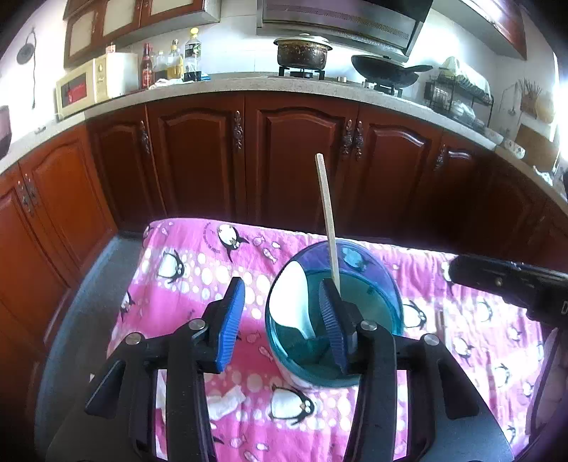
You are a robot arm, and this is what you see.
Please tell me the depth of the spot at pixel (121, 263) as seen from the camera.
approximately 94.9 centimetres

The spot at pixel (367, 144) — depth?
approximately 73.3 centimetres

What's the camera depth reading for the spot at pixel (159, 298)?
approximately 26.5 centimetres

Can you tell me whether the spot at pixel (355, 362) or the spot at pixel (336, 170) is closer to the camera?
the spot at pixel (355, 362)

How far does the camera sit from the spot at pixel (313, 382)?
approximately 12.9 centimetres

Is the spot at pixel (168, 120) less than 30 centimetres away from where the picture was taken? Write 1 for yes and 0 for no.
0

